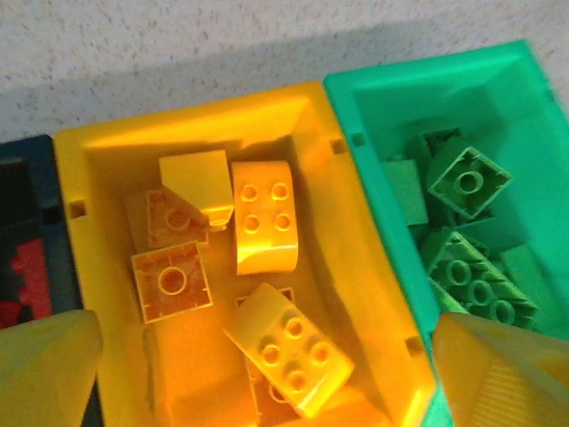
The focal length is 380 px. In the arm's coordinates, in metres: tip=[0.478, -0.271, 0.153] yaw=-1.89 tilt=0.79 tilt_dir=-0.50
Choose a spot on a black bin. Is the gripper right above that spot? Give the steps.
Black bin: at (1, 157)
Where the gripper would land: (233, 323)
Gap right in the image ≈ -0.098 m
Gap up in the image ≈ 0.063 m
Image right, in the arm's axes = (cos(yaw), sin(yaw)) = (cos(-1.89), sin(-1.89)) = (-0.314, -0.949)
Image up, in the arm's axes = (-sin(yaw), cos(yaw)) = (0.949, -0.314)
Move = gap right · image right + gap up · image up = -0.098 · (-0.314, -0.949) + 0.063 · (0.949, -0.314) = (0.091, 0.073) m
Goal = tip + move = (0.478, -0.271) + (0.091, 0.073) = (0.569, -0.198) m
Length of the move = √(0.091² + 0.073²) = 0.117 m
Lined up (within 0.02 m)? 0.117 ≥ 0.02, so no
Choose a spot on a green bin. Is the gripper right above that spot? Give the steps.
Green bin: at (434, 70)
Where the gripper would land: (233, 323)
Gap right in the image ≈ 0.092 m
Gap up in the image ≈ 0.119 m
Image right, in the arm's axes = (cos(yaw), sin(yaw)) = (cos(-1.89), sin(-1.89)) = (-0.314, -0.949)
Image up, in the arm's axes = (-sin(yaw), cos(yaw)) = (0.949, -0.314)
Move = gap right · image right + gap up · image up = 0.092 · (-0.314, -0.949) + 0.119 · (0.949, -0.314) = (0.084, -0.125) m
Goal = tip + move = (0.478, -0.271) + (0.084, -0.125) = (0.562, -0.396) m
Length of the move = √(0.084² + (-0.125)²) = 0.151 m
Lined up (within 0.02 m)? 0.151 ≥ 0.02, so no
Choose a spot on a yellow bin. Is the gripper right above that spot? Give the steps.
Yellow bin: at (193, 124)
Where the gripper would land: (233, 323)
Gap right in the image ≈ -0.023 m
Gap up in the image ≈ 0.085 m
Image right, in the arm's axes = (cos(yaw), sin(yaw)) = (cos(-1.89), sin(-1.89)) = (-0.314, -0.949)
Image up, in the arm's axes = (-sin(yaw), cos(yaw)) = (0.949, -0.314)
Move = gap right · image right + gap up · image up = -0.023 · (-0.314, -0.949) + 0.085 · (0.949, -0.314) = (0.088, -0.005) m
Goal = tip + move = (0.478, -0.271) + (0.088, -0.005) = (0.566, -0.276) m
Length of the move = √(0.088² + (-0.005)²) = 0.088 m
Lined up (within 0.02 m)? 0.088 ≥ 0.02, so no
